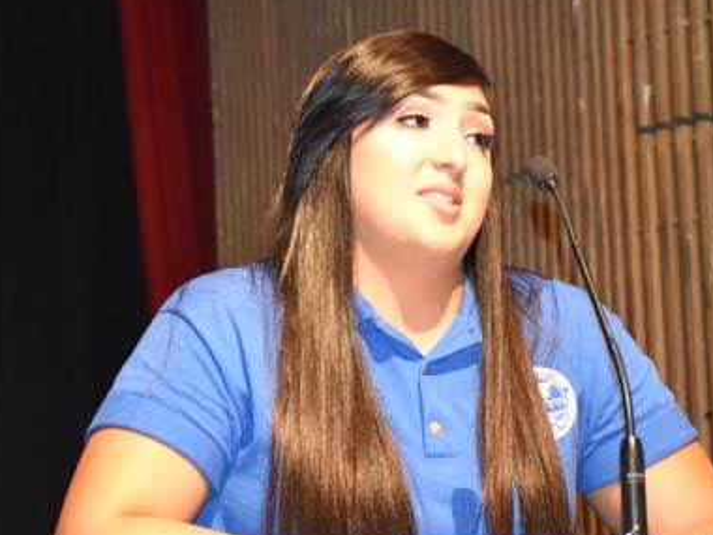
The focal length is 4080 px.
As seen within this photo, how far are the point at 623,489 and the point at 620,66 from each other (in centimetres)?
483

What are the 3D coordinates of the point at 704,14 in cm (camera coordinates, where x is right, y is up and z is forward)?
(79, 57, 922)

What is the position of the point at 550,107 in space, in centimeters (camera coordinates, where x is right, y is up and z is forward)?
(48, 40, 1009)

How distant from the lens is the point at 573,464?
5.56 meters

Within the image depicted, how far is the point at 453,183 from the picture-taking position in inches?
216

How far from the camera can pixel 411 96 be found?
547 centimetres

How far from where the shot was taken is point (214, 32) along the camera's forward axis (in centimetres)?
1312

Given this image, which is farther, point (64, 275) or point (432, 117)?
point (64, 275)

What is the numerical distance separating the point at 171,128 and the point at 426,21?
4.21ft

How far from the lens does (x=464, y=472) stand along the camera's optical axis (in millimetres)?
5307

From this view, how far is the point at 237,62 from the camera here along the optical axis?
12921 mm

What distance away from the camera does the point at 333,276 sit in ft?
18.0

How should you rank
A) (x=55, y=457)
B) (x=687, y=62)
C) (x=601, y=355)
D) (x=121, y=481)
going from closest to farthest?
(x=121, y=481) → (x=601, y=355) → (x=687, y=62) → (x=55, y=457)

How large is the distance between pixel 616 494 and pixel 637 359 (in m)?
0.20

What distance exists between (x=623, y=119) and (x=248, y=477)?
14.5ft

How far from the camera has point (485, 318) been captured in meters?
5.63

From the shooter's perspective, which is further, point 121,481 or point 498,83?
point 498,83

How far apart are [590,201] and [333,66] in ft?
13.8

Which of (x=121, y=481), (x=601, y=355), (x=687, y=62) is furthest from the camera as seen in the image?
(x=687, y=62)

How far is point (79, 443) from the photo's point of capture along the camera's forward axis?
11.7 metres

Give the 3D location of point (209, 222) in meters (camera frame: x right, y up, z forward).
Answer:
(-0.47, 0.14, 12.93)

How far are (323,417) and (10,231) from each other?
21.7ft
